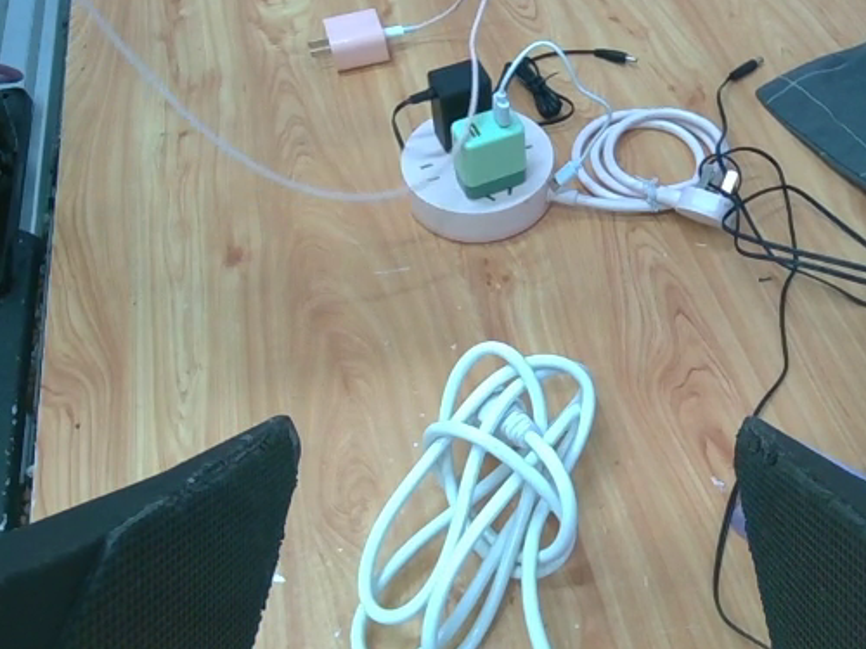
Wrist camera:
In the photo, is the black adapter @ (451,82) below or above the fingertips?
above
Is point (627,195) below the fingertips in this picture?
no
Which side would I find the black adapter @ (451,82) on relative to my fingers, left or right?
left
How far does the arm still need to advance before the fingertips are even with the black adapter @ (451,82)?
33.2 cm
